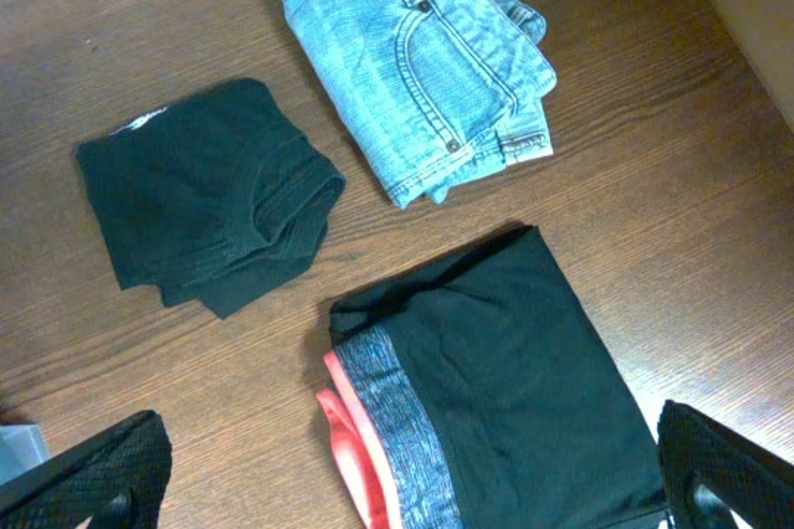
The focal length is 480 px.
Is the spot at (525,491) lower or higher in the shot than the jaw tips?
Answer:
Lower.
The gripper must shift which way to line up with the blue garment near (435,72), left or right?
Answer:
Right.
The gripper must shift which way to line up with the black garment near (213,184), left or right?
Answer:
Left.
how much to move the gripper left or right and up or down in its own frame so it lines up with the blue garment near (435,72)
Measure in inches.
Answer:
Right by 1.1 in, then up by 2.1 in.
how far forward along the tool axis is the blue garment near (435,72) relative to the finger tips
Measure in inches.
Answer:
12.0 in.
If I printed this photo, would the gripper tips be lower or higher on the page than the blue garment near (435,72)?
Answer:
Lower.
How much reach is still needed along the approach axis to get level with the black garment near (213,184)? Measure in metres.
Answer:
0.258 m.
